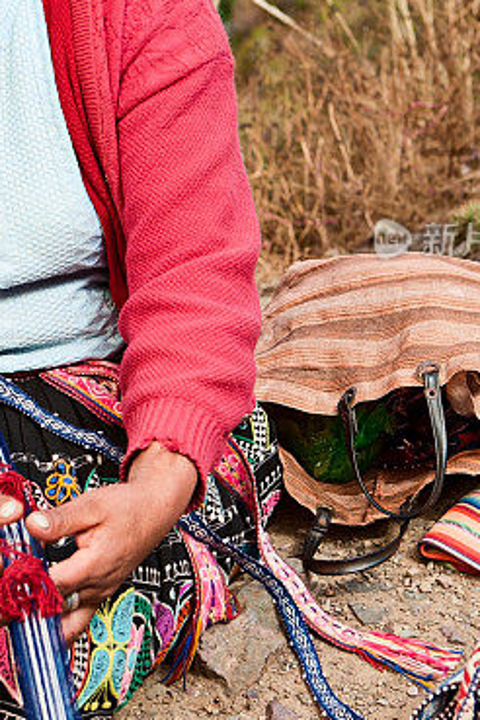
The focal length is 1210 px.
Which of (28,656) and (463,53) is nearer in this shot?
(28,656)

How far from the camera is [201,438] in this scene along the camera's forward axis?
148cm

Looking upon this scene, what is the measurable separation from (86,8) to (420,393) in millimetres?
957

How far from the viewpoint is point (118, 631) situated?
1.60m

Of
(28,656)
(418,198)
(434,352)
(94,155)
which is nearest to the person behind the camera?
(28,656)

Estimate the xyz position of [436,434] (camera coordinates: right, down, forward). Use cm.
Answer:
(32, 12, 202)

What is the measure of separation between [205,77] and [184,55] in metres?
0.04

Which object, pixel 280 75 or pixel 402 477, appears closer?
pixel 402 477

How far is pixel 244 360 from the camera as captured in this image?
155 centimetres

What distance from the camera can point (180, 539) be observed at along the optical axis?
67.8 inches

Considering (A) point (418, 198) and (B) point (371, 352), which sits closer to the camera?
(B) point (371, 352)

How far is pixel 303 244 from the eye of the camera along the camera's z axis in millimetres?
3593

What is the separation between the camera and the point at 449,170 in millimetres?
3762

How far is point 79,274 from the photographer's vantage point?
5.61ft

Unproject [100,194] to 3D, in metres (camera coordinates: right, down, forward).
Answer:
(-0.19, -0.22, 1.61)

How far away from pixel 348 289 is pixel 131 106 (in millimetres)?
793

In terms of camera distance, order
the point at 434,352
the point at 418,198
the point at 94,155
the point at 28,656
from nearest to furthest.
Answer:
1. the point at 28,656
2. the point at 94,155
3. the point at 434,352
4. the point at 418,198

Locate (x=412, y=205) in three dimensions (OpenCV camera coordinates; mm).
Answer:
(504, -453, 3564)

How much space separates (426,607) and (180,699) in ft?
1.47

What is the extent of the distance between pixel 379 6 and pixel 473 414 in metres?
2.32

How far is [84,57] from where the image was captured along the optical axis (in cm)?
155

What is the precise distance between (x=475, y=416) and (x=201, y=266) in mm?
773

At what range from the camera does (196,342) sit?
1.51 m
